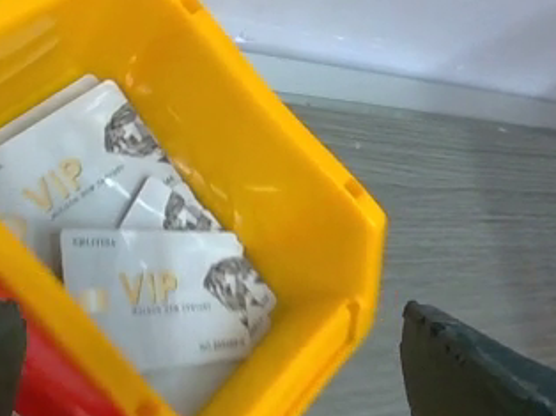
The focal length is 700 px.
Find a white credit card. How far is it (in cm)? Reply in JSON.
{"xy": [179, 296], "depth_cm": 28.3}
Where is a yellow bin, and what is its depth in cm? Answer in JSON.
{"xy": [108, 13], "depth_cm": 25.8}
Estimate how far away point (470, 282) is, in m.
0.38
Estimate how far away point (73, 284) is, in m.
0.26
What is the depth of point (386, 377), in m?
0.33
